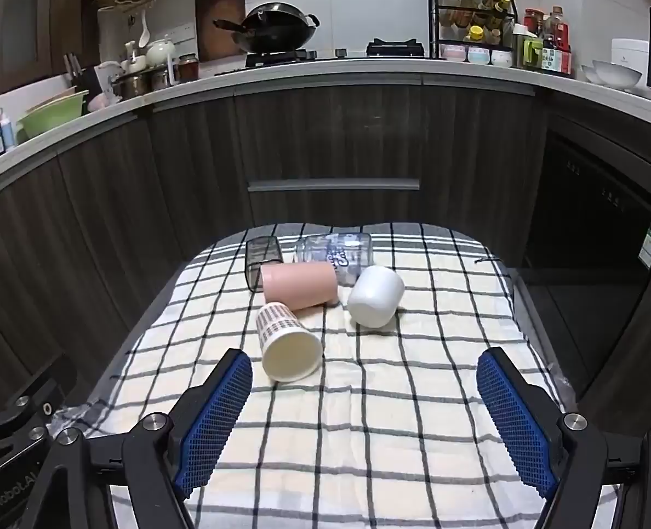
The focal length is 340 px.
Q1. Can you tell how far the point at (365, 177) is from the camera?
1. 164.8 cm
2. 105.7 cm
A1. 2

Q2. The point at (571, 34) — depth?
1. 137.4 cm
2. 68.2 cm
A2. 2

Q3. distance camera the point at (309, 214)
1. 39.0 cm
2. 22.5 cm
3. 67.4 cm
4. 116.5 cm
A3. 4

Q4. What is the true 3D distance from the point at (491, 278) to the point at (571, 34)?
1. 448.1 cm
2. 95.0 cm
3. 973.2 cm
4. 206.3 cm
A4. 2

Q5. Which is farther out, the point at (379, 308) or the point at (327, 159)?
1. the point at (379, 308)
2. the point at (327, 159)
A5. 2

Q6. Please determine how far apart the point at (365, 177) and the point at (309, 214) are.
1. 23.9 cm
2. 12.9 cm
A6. 1

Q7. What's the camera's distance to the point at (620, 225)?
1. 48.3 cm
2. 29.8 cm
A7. 1

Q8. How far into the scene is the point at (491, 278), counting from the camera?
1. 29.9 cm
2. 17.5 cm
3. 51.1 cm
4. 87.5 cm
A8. 3

